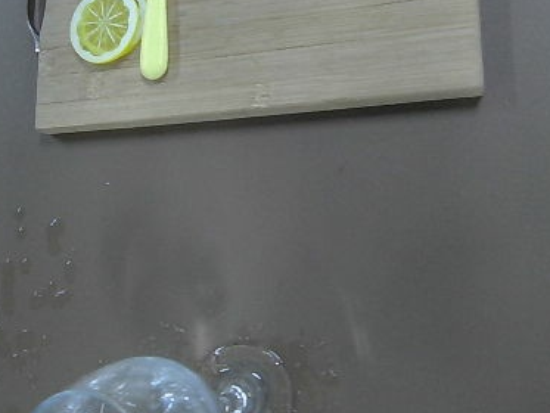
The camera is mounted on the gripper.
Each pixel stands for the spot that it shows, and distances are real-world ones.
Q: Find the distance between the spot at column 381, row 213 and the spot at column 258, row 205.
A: 8.4cm
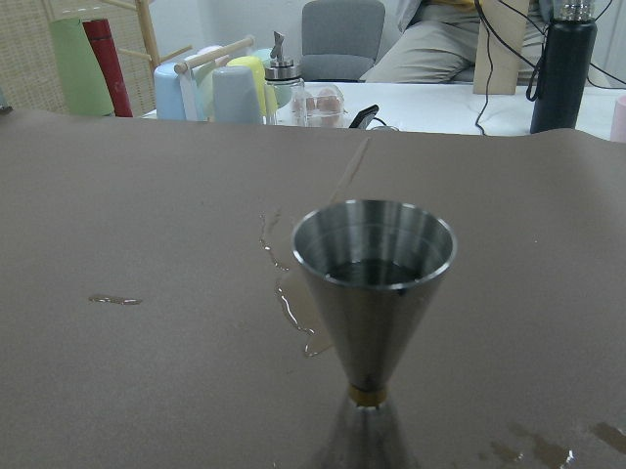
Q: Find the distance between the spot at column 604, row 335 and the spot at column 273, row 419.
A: 18.6cm
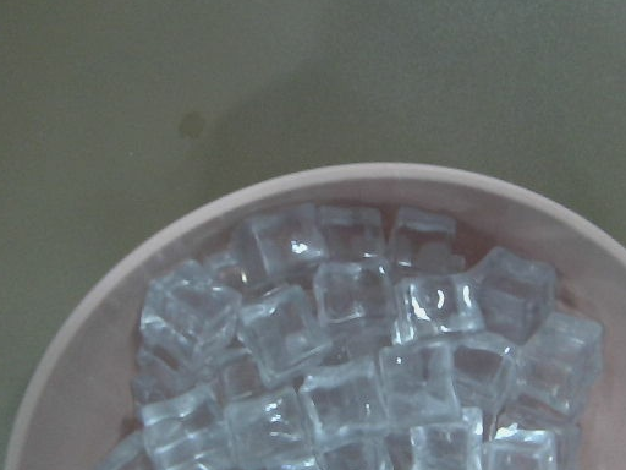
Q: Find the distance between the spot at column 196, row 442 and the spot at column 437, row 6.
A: 18.8cm
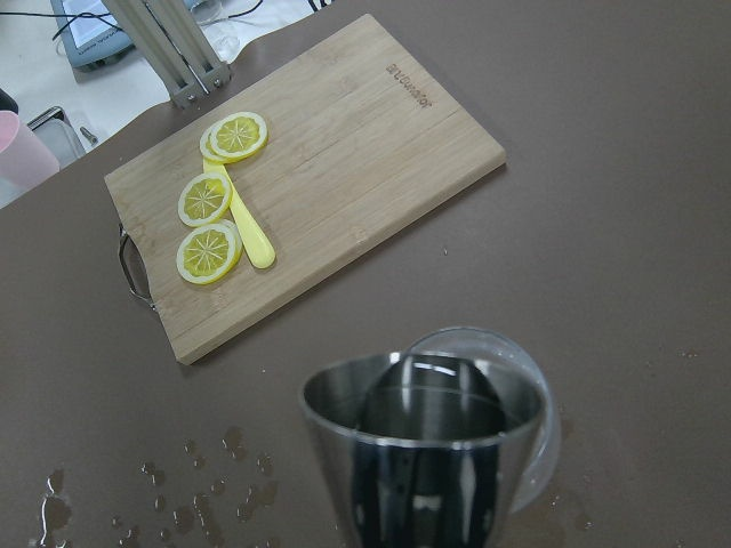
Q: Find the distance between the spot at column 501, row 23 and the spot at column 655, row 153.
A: 20.8cm
